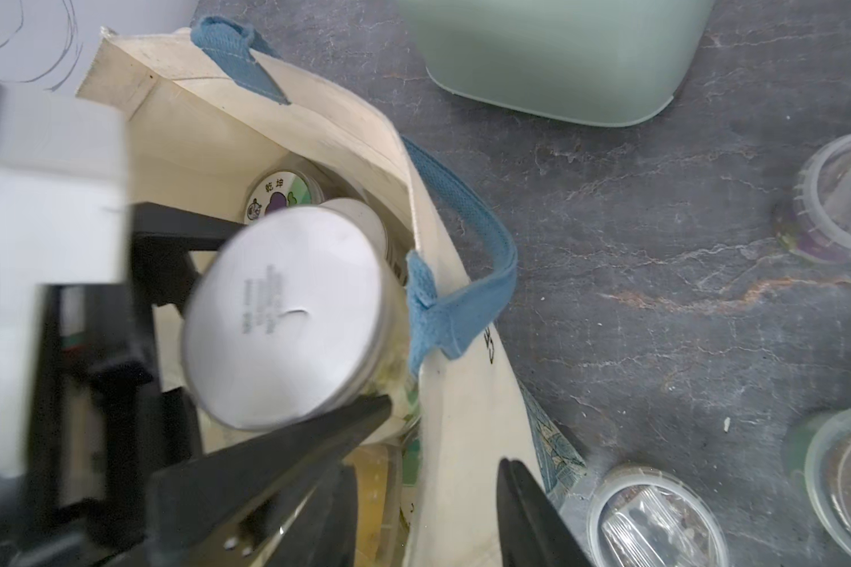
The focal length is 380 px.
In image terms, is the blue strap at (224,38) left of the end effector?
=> Yes
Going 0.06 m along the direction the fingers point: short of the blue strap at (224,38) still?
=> Yes
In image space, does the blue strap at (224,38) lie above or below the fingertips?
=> Above
